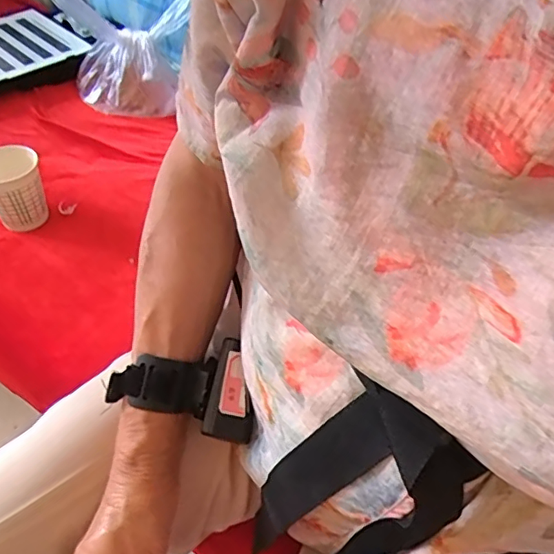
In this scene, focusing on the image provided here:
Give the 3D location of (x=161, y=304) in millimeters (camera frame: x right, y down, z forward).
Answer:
(-79, 19, 351)

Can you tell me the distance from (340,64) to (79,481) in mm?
320

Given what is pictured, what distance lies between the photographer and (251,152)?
0.230 m

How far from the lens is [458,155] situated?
178 mm

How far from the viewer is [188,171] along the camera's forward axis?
0.340 meters

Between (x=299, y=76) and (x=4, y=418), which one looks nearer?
(x=299, y=76)

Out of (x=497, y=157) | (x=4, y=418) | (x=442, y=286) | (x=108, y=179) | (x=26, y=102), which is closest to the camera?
(x=497, y=157)

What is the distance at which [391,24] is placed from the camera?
17.9 cm

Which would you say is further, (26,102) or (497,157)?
(26,102)

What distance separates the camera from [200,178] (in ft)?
1.114

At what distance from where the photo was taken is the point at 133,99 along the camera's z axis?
777 mm

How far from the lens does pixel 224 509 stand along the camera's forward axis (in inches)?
15.87

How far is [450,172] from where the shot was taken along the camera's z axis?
196mm

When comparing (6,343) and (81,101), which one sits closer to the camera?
(6,343)

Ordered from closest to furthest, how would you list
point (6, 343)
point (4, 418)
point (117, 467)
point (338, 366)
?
point (338, 366) → point (117, 467) → point (6, 343) → point (4, 418)

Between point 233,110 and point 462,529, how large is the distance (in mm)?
228

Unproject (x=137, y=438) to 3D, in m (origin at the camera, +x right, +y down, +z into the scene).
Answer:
(-0.092, 0.107, 0.340)

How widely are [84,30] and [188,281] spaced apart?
69.9 centimetres

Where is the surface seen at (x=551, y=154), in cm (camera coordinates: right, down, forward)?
(8.1, -3.6, 15.6)

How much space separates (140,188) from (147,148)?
96mm

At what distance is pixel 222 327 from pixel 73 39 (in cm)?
85.6

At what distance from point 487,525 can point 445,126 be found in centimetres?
19.3

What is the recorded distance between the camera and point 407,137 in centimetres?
19.5
